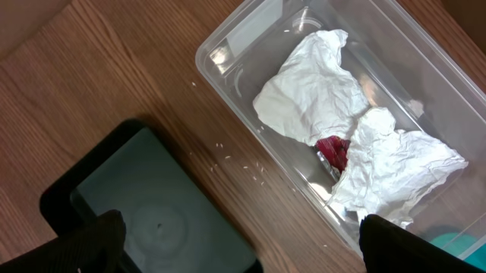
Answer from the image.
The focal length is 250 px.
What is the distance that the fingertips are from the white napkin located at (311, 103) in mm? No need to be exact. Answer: 238
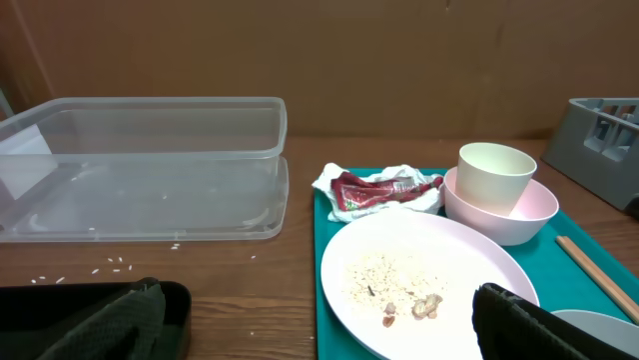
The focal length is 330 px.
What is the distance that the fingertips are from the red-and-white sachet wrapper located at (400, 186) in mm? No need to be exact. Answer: 322
